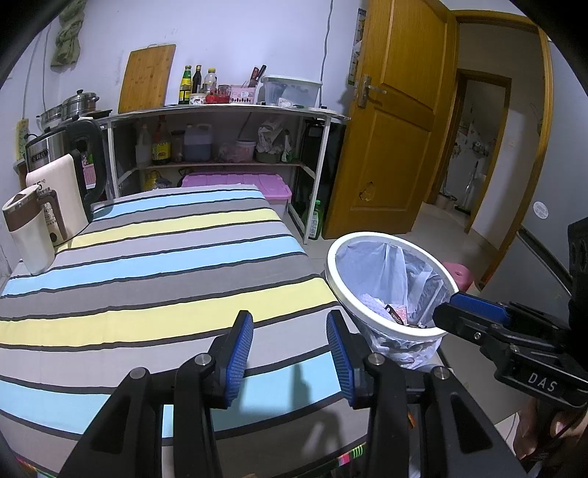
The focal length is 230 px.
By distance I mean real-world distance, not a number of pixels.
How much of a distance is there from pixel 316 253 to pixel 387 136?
80.2 cm

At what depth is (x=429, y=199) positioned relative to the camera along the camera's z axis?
251.8 cm

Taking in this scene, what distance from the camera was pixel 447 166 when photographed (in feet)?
7.66

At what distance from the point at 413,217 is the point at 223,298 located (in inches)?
68.36

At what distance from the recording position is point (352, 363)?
0.08 meters

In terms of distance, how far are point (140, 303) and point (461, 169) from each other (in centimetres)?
377.6

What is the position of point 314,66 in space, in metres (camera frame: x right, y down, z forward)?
(0.145, -1.203, 1.046)

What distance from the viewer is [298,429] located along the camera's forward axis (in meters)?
0.15

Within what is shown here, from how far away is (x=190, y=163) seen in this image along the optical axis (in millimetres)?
1091

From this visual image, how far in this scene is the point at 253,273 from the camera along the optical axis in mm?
298

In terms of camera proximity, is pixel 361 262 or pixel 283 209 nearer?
pixel 361 262

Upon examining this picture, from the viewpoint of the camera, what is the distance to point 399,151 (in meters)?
1.16

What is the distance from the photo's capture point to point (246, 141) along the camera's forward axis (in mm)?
1169

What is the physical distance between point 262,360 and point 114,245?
0.31 m

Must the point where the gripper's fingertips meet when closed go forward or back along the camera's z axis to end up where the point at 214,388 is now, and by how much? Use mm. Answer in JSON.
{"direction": "back", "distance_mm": 65}

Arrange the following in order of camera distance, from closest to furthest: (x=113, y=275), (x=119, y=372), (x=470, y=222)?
(x=119, y=372)
(x=113, y=275)
(x=470, y=222)

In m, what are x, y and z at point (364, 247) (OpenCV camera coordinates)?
(0.141, -0.018, 0.424)

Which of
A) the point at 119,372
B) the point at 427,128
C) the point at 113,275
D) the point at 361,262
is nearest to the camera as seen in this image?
the point at 119,372

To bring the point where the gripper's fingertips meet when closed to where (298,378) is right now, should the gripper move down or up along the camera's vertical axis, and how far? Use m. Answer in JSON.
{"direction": "down", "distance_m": 0.078}

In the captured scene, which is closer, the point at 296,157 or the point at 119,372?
the point at 119,372

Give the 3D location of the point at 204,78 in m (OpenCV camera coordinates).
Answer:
(-0.496, -1.021, 0.916)

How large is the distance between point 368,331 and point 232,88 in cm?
132.8

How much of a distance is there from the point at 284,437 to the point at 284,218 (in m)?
1.45

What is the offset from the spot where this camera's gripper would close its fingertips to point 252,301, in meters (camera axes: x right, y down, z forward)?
(-0.045, 0.017, 0.128)

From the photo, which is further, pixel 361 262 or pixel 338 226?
pixel 338 226

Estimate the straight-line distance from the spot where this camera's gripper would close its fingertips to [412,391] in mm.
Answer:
82

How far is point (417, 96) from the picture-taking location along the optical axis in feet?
3.06
